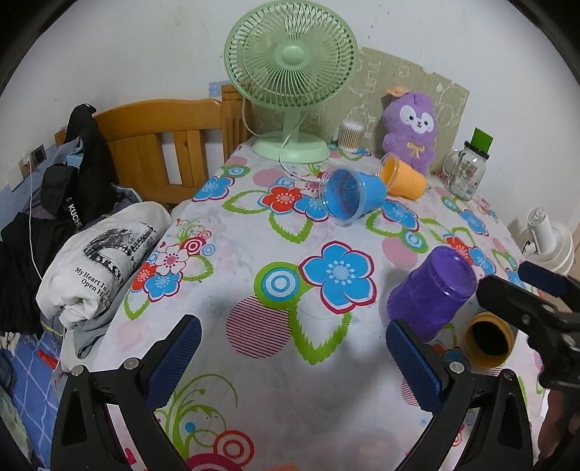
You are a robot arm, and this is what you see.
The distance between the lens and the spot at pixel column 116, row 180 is 63 centimeters.
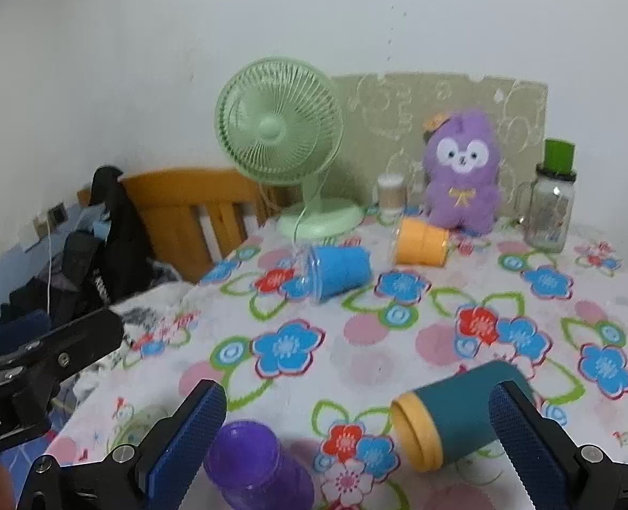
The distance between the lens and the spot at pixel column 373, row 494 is 20 centimeters.
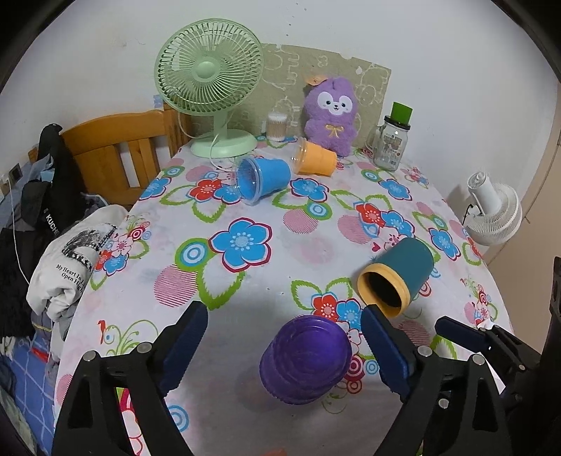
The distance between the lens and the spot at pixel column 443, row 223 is 38 centimeters.
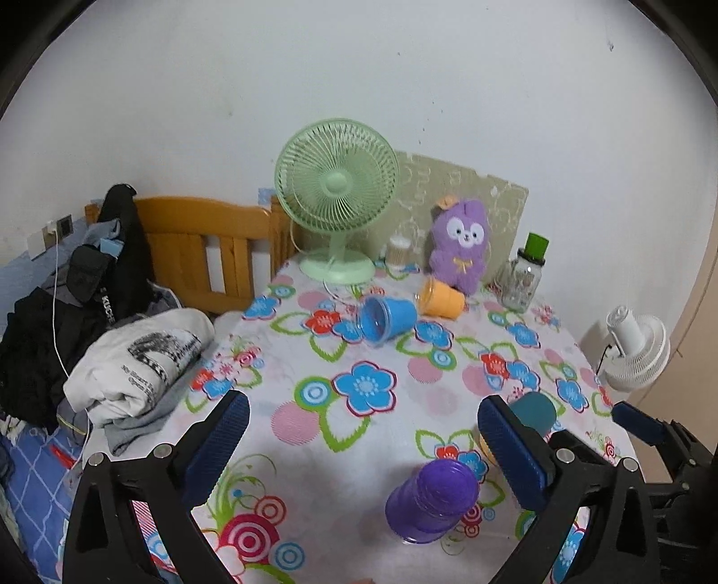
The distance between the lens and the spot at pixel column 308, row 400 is 32 centimeters.
